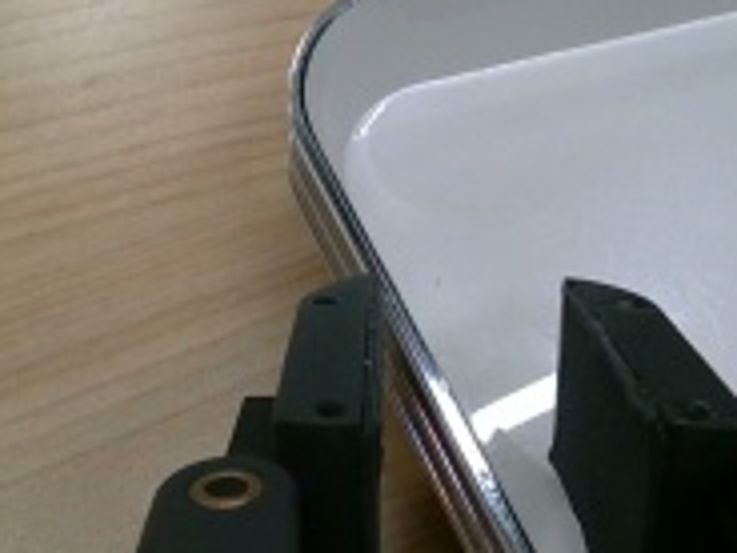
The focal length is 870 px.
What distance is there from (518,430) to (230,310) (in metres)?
0.052

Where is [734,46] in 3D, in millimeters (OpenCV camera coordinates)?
(75, -47, 177)

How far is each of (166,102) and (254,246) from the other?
0.038m

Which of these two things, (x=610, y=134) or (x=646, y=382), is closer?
(x=646, y=382)

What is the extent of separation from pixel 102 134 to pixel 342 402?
106 mm

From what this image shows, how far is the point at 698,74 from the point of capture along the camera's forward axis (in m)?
0.172

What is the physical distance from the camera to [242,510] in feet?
0.208

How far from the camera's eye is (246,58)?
0.175m

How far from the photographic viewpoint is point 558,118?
16.0cm

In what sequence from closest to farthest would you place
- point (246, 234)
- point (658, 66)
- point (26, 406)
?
point (26, 406) → point (246, 234) → point (658, 66)

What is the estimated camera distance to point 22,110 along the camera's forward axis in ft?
0.531

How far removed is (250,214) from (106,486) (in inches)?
2.08

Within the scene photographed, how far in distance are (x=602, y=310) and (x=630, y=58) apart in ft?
0.325

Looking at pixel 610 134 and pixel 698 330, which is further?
pixel 610 134

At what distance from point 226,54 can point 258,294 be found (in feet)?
0.190

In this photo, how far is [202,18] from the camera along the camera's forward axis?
0.181 m

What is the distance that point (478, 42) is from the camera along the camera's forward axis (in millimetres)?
155

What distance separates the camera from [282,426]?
70 millimetres

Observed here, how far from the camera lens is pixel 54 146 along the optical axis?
0.158 metres

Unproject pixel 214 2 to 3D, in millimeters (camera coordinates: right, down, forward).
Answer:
(-32, -57, 184)

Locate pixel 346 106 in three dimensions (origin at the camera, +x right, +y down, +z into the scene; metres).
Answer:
(-0.003, -0.028, 0.143)

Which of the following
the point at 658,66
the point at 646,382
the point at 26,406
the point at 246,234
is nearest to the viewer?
the point at 646,382

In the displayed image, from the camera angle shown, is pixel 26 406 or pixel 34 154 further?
pixel 34 154
